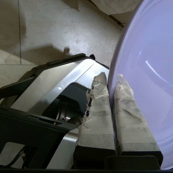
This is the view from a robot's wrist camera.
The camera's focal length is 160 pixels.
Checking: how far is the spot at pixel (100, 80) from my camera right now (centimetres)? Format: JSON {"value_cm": 12.8}
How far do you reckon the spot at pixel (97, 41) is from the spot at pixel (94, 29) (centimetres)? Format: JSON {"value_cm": 5.4}
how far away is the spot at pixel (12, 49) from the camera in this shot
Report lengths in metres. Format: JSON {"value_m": 0.624}
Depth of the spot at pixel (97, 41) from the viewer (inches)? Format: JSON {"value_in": 28.7}
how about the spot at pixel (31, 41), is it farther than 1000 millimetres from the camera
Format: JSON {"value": false}
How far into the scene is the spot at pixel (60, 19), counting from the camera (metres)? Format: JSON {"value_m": 0.652}
